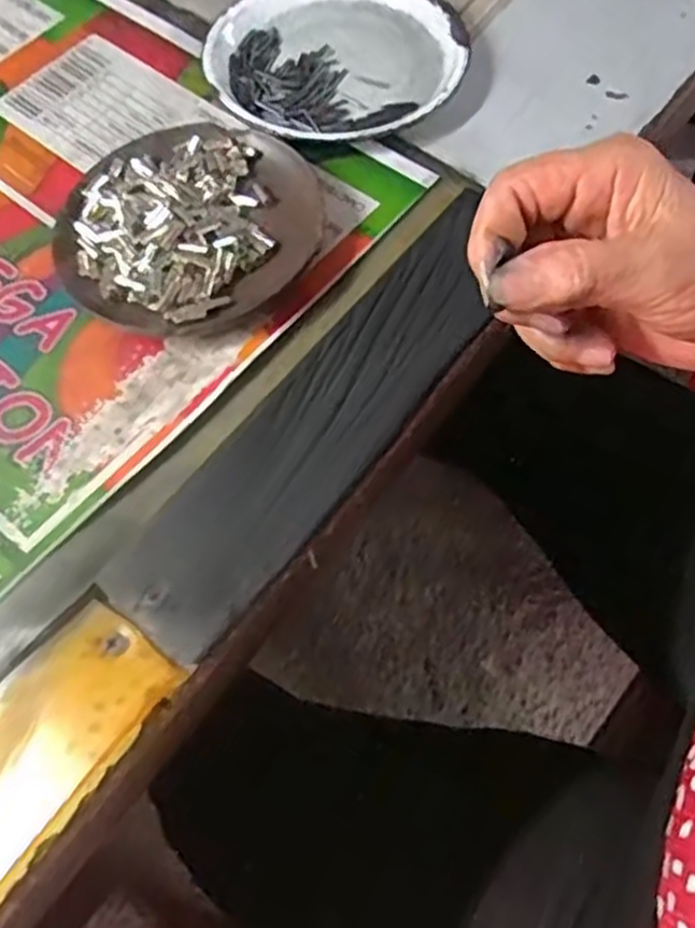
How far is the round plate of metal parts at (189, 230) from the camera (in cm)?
36.0
